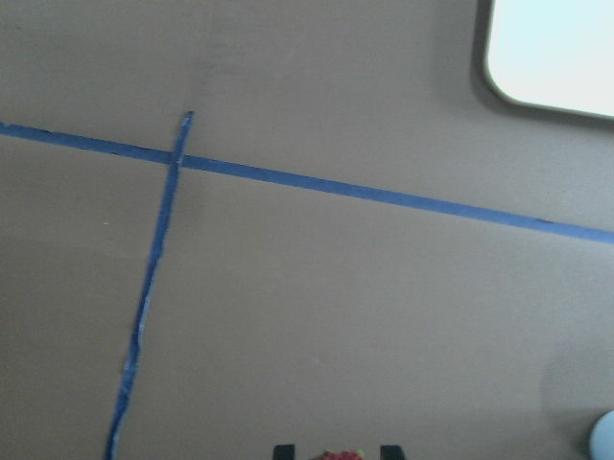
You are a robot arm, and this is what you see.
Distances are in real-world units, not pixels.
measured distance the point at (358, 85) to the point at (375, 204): 9.7 cm.
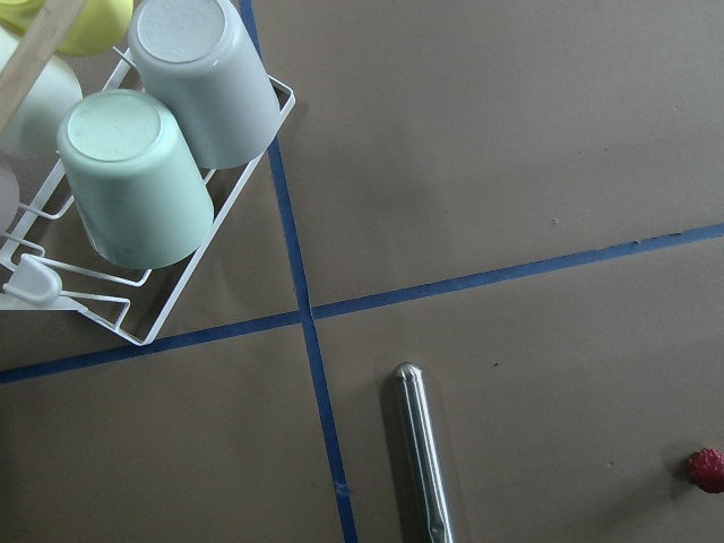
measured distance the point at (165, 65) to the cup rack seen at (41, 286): 12.1 cm.
